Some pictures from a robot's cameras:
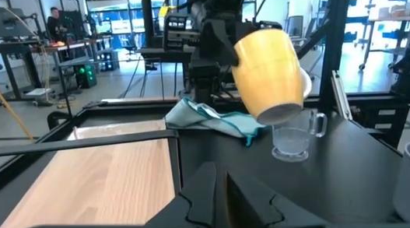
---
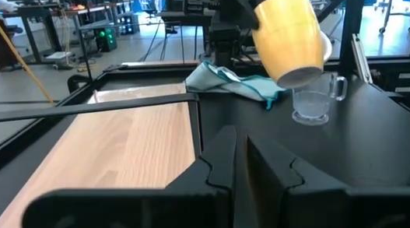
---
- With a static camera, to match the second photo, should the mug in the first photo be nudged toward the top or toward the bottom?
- toward the top
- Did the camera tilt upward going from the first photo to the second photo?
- no
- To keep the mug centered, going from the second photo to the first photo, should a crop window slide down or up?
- down
